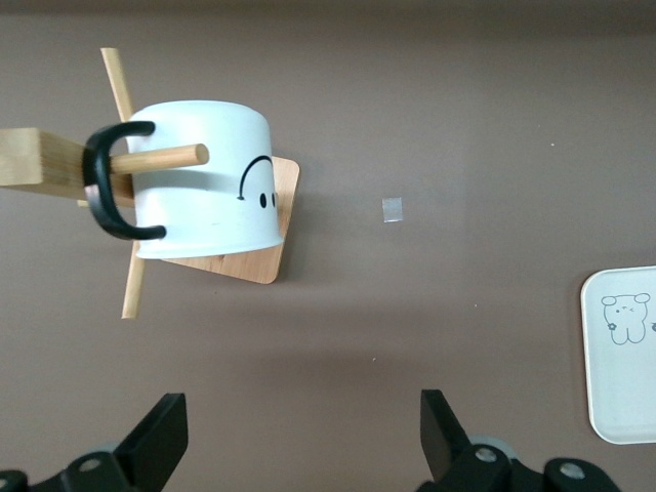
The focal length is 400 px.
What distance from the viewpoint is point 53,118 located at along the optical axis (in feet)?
1.70

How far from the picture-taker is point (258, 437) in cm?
51.6

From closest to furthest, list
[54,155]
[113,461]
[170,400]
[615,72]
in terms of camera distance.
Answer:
[113,461] < [170,400] < [54,155] < [615,72]

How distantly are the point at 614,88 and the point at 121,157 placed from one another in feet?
1.85

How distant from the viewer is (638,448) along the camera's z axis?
49.8 centimetres

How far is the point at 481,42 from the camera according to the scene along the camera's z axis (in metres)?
0.49

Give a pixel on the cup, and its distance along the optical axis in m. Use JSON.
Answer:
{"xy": [205, 179], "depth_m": 0.224}

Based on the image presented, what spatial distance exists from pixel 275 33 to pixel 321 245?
278 millimetres

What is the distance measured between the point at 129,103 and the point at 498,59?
436 millimetres

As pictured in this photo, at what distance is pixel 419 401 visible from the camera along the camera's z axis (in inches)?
19.95

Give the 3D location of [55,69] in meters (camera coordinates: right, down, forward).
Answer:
(-0.360, -0.237, 0.515)

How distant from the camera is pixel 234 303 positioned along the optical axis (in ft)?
1.69

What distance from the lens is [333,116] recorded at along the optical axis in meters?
0.51

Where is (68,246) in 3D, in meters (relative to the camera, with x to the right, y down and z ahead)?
(-0.348, -0.005, 0.521)

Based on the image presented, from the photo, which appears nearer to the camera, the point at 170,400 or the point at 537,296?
the point at 170,400

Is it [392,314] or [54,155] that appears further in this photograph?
[392,314]

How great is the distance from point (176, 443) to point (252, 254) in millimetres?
372

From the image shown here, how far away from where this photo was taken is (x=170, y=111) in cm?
22.1
